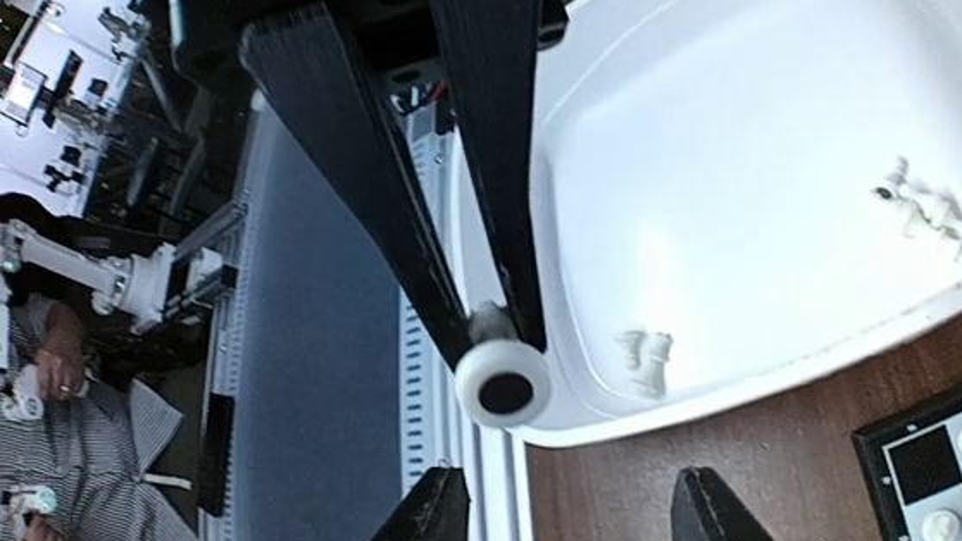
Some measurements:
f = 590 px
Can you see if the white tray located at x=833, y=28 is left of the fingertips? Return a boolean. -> false
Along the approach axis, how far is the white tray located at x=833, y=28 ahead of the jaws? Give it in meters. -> 0.300 m
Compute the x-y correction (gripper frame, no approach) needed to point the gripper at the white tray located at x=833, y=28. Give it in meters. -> right 0.178 m, up 0.043 m
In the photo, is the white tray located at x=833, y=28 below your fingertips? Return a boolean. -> false
